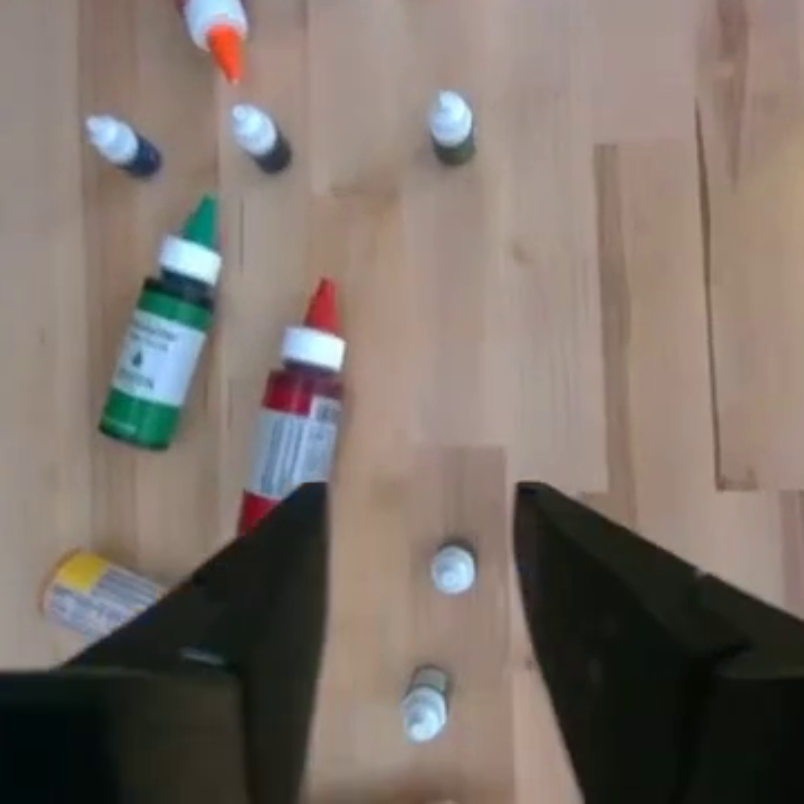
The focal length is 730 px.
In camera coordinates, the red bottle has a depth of 31cm.
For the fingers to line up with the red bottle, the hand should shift 4cm left.
